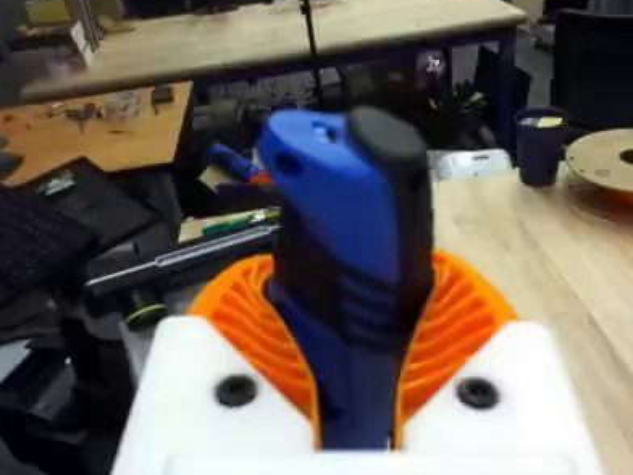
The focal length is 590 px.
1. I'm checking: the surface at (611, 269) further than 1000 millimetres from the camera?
No.
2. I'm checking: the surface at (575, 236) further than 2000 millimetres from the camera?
No.
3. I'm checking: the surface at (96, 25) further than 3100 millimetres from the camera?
No.
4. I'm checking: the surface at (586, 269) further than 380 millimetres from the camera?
Yes.
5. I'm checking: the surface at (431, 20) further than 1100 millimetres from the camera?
Yes.
